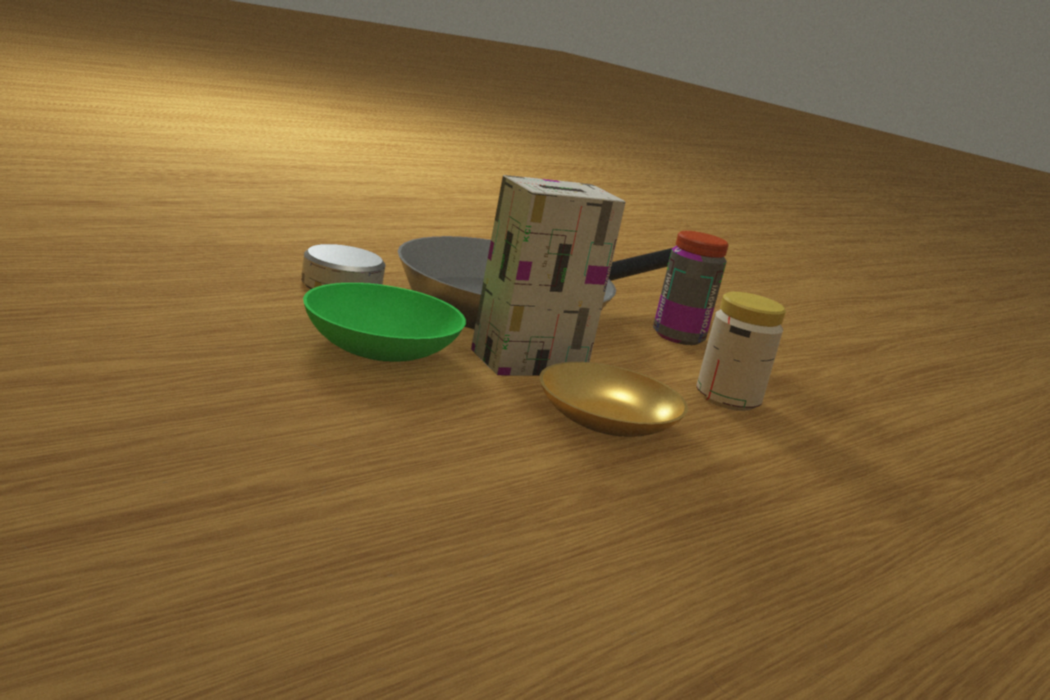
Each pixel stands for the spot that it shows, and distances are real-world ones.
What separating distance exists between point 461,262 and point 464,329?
18.7cm

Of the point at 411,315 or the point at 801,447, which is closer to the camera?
the point at 801,447

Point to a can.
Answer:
(340, 265)

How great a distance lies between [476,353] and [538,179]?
172 mm

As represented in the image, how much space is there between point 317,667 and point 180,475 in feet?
0.67

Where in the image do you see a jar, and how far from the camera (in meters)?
(741,351), 0.922 meters

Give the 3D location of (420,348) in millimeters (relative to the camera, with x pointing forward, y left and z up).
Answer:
(865, 89, 1)

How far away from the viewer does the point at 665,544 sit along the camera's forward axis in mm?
678

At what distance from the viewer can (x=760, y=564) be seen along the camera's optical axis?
0.68 metres

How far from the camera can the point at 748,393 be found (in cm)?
93.6

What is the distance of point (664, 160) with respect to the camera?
255.6 centimetres

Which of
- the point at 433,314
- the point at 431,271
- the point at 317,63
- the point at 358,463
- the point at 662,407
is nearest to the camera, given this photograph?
the point at 358,463

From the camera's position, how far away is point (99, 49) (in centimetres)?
249.2

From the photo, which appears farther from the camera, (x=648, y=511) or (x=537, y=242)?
(x=537, y=242)

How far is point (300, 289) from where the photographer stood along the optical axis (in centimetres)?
103.8

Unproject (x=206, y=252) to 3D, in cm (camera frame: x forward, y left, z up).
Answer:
(109.5, 34.5, 10.5)

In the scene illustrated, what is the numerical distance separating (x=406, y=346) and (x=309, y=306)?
0.11 m

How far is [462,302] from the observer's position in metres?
1.00

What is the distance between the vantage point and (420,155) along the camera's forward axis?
1936mm
